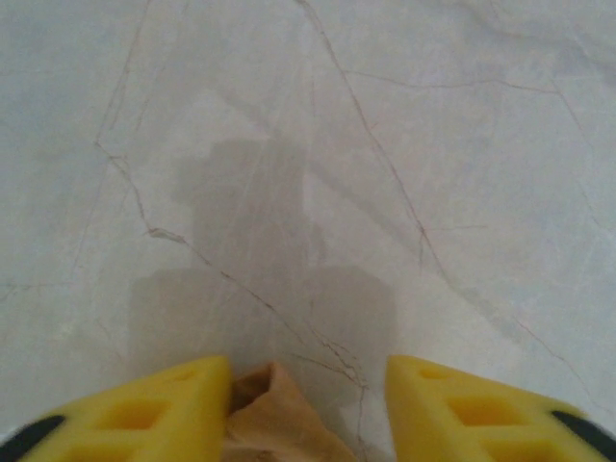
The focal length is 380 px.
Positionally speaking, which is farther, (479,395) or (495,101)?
(495,101)

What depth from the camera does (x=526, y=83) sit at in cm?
9.6

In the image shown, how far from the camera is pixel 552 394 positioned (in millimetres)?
109

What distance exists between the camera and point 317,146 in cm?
9.0

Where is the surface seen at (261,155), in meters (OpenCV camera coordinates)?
(-0.010, -0.018, 0.088)

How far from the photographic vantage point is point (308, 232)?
0.302ft

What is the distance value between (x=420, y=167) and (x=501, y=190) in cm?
2.4

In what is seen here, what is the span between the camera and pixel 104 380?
89mm

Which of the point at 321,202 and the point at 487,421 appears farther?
the point at 321,202

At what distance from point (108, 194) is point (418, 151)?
74mm

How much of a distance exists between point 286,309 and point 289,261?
0.012m

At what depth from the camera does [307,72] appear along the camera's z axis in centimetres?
8.7

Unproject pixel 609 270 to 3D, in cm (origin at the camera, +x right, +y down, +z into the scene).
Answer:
(8.8, 1.1, 10.7)

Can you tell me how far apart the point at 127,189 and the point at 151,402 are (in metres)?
0.045

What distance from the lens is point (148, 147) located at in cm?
8.4

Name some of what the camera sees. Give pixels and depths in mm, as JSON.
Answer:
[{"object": "cloth", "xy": [270, 415], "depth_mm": 90}]

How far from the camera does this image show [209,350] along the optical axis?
0.301 feet
